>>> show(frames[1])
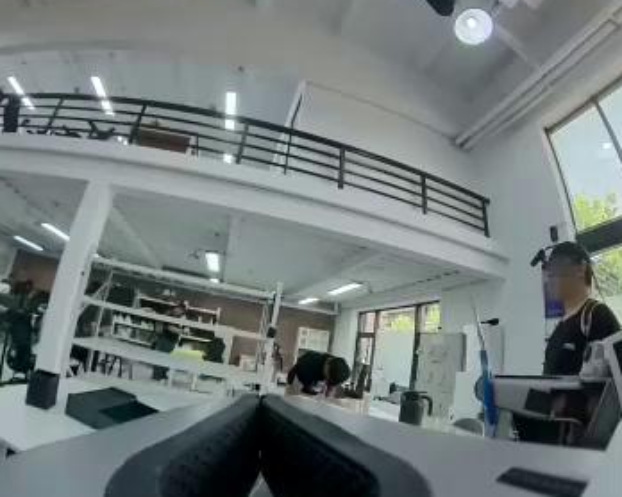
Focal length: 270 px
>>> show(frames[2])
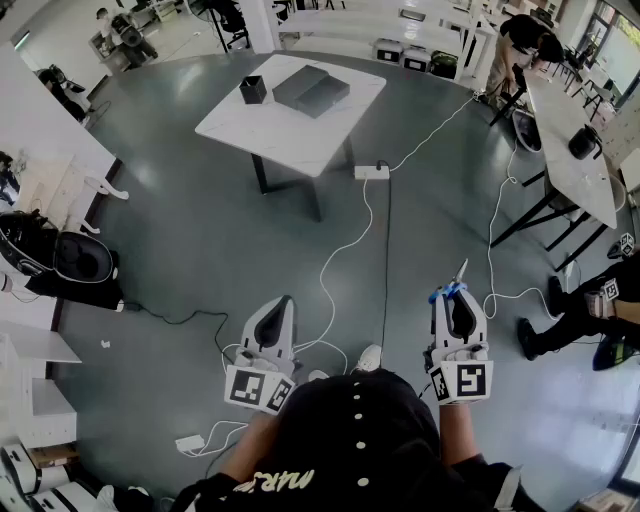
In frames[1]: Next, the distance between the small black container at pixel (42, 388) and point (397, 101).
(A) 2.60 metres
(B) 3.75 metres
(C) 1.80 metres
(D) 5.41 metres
D
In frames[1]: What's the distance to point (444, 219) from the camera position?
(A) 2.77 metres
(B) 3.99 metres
B
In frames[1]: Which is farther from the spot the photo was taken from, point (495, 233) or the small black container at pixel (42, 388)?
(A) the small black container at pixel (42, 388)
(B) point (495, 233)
B
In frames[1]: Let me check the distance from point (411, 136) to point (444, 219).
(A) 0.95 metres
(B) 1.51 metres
B
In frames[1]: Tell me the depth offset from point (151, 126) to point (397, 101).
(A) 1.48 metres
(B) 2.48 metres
A
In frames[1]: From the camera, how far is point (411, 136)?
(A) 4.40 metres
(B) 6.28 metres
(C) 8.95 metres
A
